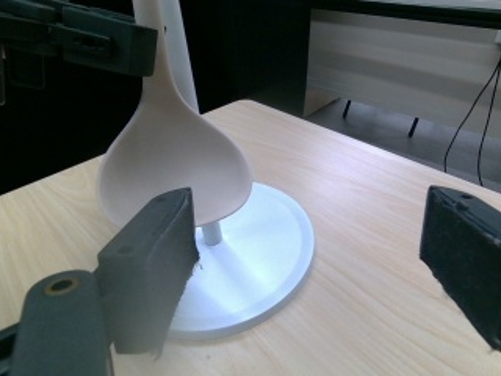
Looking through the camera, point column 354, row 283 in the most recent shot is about 12 inches away.
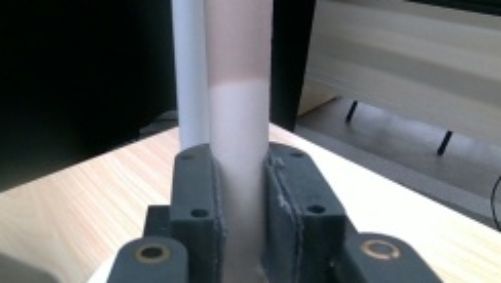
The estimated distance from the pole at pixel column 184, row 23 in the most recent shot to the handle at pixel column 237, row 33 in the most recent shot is 6 inches.
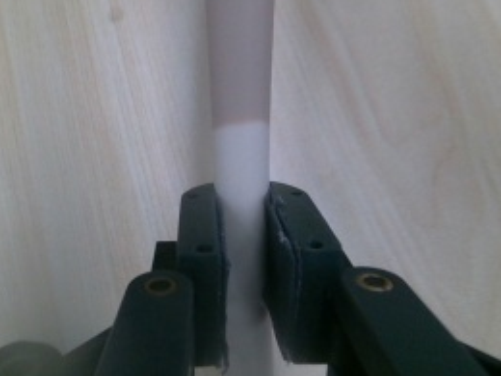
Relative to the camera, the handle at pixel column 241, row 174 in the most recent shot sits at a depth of 4 inches.
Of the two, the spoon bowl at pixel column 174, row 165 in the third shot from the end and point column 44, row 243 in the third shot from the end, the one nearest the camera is the spoon bowl at pixel column 174, row 165 in the third shot from the end.
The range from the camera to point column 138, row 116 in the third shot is 6 inches.
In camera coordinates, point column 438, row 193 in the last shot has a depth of 6 inches.
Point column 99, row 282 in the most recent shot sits 5 inches from the camera.
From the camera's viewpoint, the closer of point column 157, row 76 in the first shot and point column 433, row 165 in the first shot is point column 157, row 76 in the first shot.
